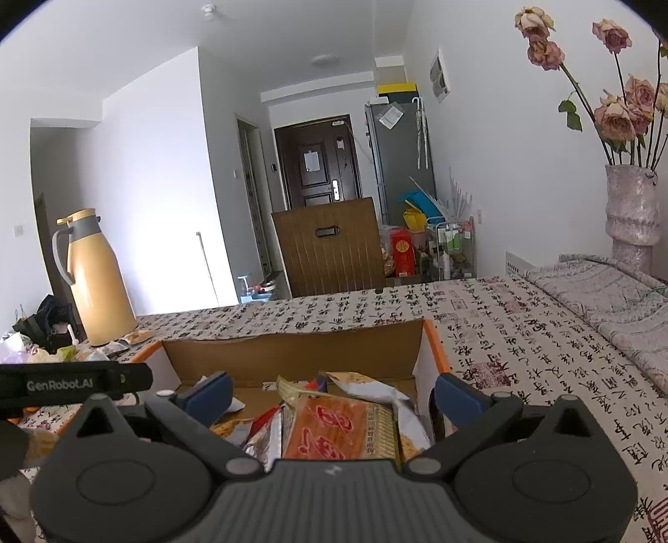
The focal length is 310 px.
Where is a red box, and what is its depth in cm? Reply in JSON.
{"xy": [400, 238], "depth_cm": 179.1}
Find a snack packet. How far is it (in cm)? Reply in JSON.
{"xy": [413, 438], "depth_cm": 17.0}
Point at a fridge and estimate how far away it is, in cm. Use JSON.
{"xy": [393, 148], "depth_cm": 263.6}
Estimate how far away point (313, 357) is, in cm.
32.6
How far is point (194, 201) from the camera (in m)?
2.52
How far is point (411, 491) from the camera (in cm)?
4.8
